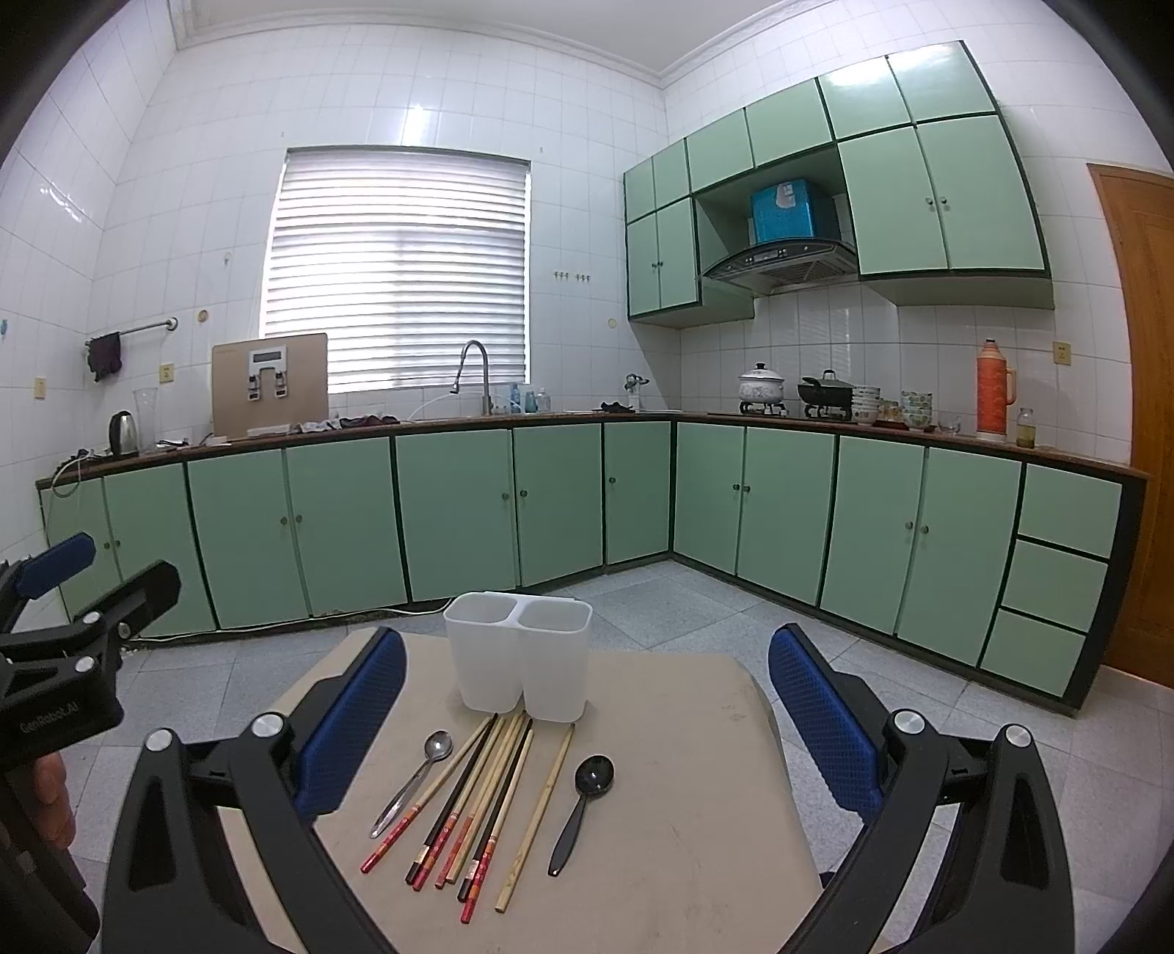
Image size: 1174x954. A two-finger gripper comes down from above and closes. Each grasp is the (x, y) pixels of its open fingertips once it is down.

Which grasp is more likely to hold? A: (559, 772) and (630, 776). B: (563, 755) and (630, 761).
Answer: A

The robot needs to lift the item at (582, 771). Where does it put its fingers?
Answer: [[569, 757], [627, 798]]

